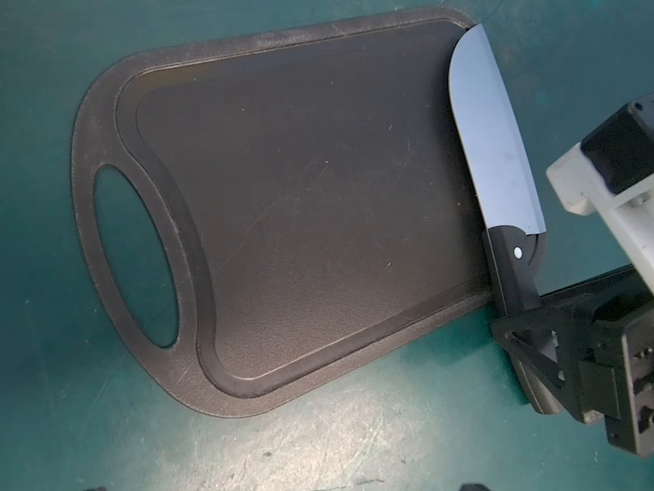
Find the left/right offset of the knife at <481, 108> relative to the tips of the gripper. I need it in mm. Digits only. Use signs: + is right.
140
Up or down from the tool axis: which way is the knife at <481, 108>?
up
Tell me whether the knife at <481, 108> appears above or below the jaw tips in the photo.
above
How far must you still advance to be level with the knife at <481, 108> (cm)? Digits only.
21.8
